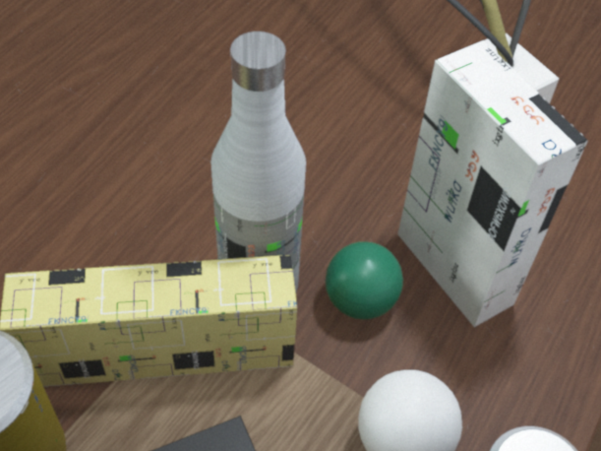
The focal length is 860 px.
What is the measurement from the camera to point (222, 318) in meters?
0.546

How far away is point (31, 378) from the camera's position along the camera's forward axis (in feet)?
1.579

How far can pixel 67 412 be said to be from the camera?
58.6 cm

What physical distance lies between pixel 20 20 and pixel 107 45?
92mm

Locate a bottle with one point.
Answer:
(259,160)

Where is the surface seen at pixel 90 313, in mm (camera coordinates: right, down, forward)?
(-131, 55, 537)

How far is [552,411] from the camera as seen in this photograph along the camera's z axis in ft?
1.963

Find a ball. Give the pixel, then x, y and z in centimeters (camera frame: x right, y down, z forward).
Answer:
[409,422], at (6.7, 12.0, 51.9)

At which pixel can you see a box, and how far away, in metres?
[485,179], 0.543 metres

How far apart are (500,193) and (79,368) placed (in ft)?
0.987

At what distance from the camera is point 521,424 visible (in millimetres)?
591

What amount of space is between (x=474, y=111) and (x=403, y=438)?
0.670 feet

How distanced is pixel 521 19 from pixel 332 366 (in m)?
0.314

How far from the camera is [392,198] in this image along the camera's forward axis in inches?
27.89

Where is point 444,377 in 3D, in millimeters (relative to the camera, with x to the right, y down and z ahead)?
(103, 109, 611)

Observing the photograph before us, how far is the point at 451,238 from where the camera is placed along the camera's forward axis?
2.006ft

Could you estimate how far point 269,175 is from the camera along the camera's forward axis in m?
0.519
